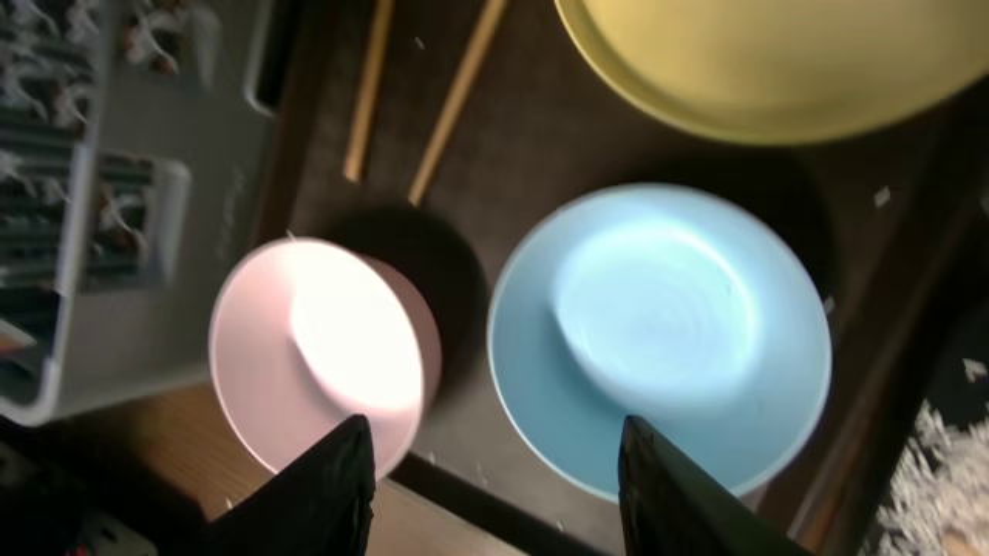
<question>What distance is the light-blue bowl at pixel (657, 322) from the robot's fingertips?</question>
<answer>approx. 15.1 cm</answer>
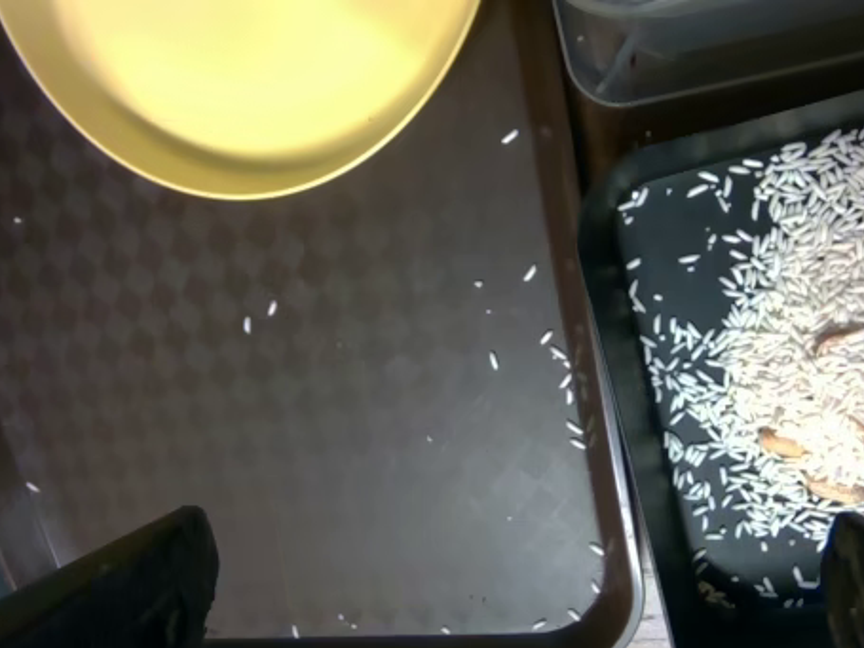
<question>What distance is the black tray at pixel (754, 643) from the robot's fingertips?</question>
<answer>approx. 18.1 cm</answer>
